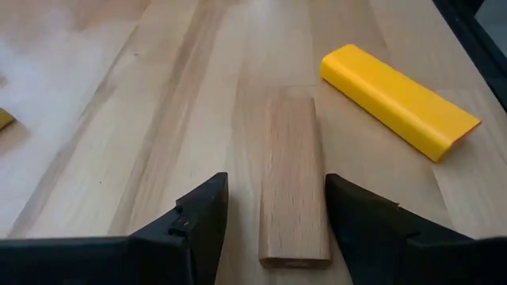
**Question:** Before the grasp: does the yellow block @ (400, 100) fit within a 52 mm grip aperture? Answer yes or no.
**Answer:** yes

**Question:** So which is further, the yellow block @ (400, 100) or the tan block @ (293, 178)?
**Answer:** the yellow block

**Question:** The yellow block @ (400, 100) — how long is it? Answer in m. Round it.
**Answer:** approximately 0.08 m

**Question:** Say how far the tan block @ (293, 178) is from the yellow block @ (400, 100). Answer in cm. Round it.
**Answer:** approximately 7 cm

